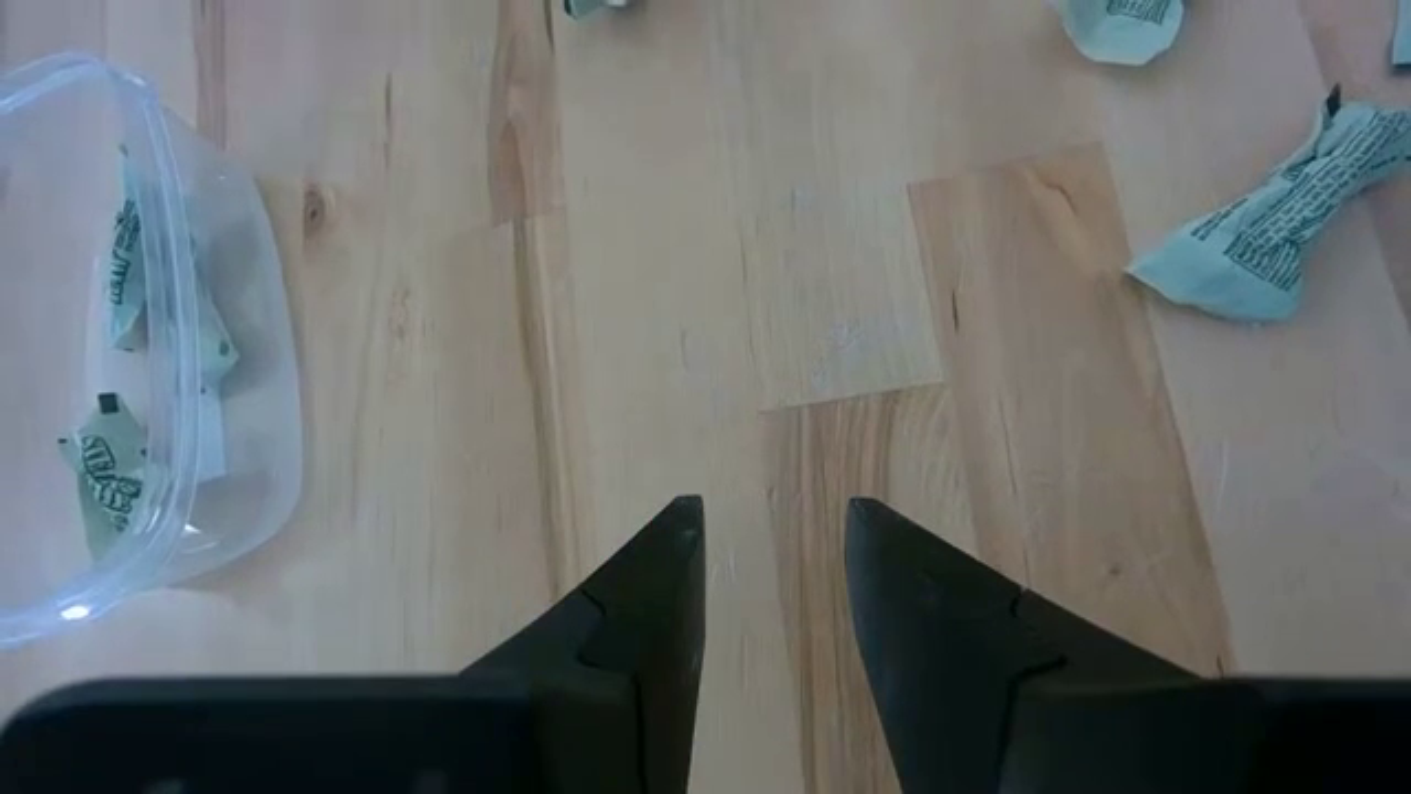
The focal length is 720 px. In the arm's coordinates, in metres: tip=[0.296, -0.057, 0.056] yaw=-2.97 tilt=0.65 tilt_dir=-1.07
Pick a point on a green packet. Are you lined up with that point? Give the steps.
Green packet: at (104, 448)
Where the gripper would land, going straight down: (814, 550)
Offset right in the image ≈ -0.201 m
Offset up in the image ≈ 0.030 m
Image right, in the arm's axes = (cos(yaw), sin(yaw)) = (cos(-2.97), sin(-2.97)) = (-0.985, -0.171)
Image up, in the arm's axes = (-sin(yaw), cos(yaw)) = (0.171, -0.985)
Move = offset right × image right + offset up × image up = -0.201 × (-0.985, -0.171) + 0.030 × (0.171, -0.985) = (0.203, 0.005) m
Target = tip + move = (0.296, -0.057) + (0.203, 0.005) = (0.499, -0.052) m
Distance to move = √(0.203² + 0.005²) = 0.203 m
Lined up (within 0.02 m)? 0.203 ≥ 0.02, so no
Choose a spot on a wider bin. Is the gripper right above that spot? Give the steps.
Wider bin: at (115, 340)
Where the gripper would land, going straight down: (814, 550)
Offset right in the image ≈ -0.209 m
Offset up in the image ≈ 0.065 m
Image right, in the arm's axes = (cos(yaw), sin(yaw)) = (cos(-2.97), sin(-2.97)) = (-0.985, -0.171)
Image up, in the arm's axes = (-sin(yaw), cos(yaw)) = (0.171, -0.985)
Move = offset right × image right + offset up × image up = -0.209 × (-0.985, -0.171) + 0.065 × (0.171, -0.985) = (0.217, -0.028) m
Target = tip + move = (0.296, -0.057) + (0.217, -0.028) = (0.513, -0.085) m
Distance to move = √(0.217² + (-0.028)²) = 0.219 m
Lined up (within 0.02 m)? 0.219 ≥ 0.02, so no
